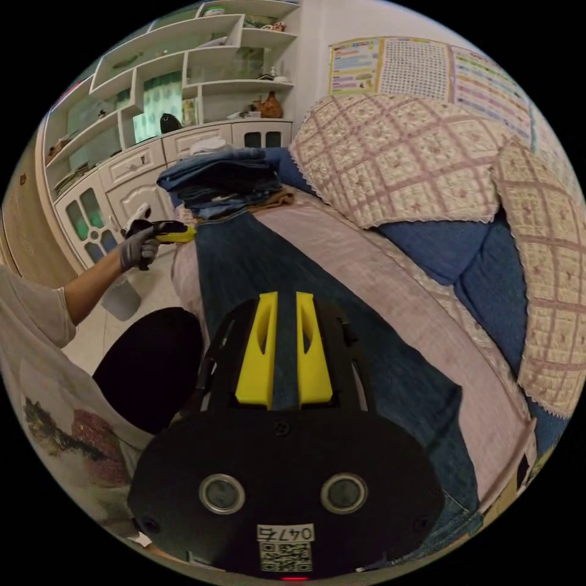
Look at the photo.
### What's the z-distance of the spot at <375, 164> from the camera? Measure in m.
Somewhere near 0.592 m.

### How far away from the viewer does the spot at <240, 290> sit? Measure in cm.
About 48.8 cm.

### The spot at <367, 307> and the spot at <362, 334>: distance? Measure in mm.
77 mm

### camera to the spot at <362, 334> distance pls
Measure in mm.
Estimated at 416 mm.

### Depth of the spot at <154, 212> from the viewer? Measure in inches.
50.6 in from the camera.

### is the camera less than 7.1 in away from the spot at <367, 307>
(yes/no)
no

